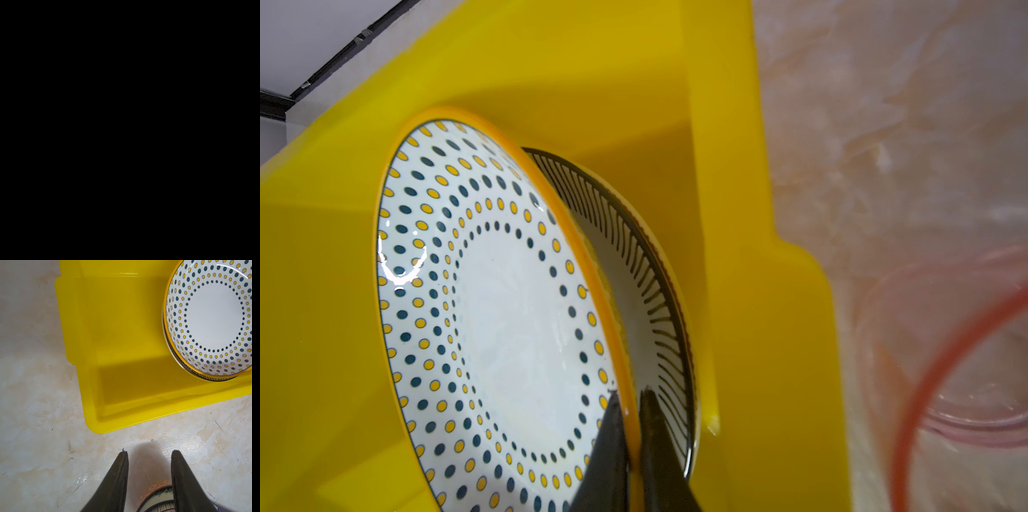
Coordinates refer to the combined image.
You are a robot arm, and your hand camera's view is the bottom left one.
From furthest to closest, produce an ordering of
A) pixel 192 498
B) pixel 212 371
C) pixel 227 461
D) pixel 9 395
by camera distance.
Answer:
pixel 227 461
pixel 9 395
pixel 212 371
pixel 192 498

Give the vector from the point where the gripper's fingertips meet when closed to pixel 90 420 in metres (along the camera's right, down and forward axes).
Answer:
(-0.053, -0.012, 0.074)

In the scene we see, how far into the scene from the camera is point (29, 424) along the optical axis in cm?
25.4

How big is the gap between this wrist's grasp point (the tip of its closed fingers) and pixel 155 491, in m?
0.165

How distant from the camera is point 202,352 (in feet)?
0.795

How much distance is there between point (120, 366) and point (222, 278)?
23.6 centimetres

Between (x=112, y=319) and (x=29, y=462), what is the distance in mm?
257

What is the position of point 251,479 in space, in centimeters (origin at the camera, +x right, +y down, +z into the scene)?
(29.5, 20.5, 29.6)

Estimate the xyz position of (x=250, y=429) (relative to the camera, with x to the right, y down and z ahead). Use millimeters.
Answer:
(292, 96, 294)

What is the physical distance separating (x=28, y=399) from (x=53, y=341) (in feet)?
0.312

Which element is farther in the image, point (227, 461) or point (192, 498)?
point (227, 461)

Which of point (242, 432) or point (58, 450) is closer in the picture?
point (58, 450)

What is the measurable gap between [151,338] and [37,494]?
0.311m

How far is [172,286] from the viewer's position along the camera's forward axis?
209 mm

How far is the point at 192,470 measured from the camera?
28.3 cm

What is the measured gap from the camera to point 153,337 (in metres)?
0.265

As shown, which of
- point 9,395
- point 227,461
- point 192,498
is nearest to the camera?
point 192,498

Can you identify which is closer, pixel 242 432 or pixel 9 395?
pixel 9 395

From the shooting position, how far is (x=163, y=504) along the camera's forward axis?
0.635ft

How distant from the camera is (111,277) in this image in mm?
255

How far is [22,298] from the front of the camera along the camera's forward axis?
24.8 cm

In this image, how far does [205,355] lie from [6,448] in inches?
14.11

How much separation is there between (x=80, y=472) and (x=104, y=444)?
5.7 centimetres

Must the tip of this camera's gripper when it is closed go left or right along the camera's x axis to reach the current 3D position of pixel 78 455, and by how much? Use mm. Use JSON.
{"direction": "left", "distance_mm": 93}

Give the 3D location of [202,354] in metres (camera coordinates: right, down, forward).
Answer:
(0.142, -0.056, 0.242)

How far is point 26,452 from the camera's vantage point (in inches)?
10.05

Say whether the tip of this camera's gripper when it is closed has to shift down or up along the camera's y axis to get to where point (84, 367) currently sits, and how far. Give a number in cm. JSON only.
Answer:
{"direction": "up", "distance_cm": 6.7}
